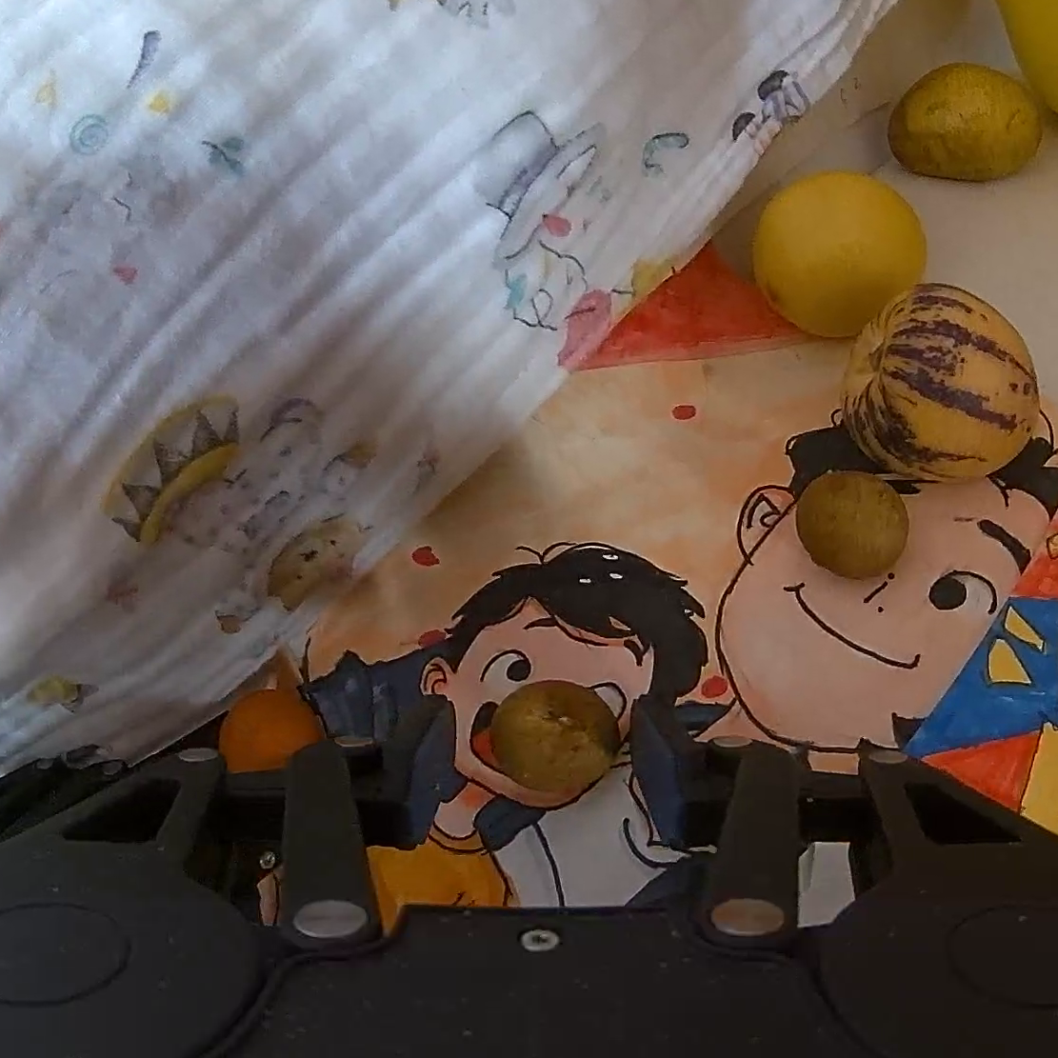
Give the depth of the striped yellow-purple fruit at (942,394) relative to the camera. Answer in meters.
0.138 m
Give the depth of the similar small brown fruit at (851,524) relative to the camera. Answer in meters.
0.156 m
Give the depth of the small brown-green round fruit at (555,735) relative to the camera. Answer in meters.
0.152 m
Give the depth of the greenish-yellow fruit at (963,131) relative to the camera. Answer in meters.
0.214 m
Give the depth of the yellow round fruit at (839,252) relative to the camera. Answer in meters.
0.184 m
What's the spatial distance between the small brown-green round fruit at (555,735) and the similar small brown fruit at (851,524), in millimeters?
83 mm
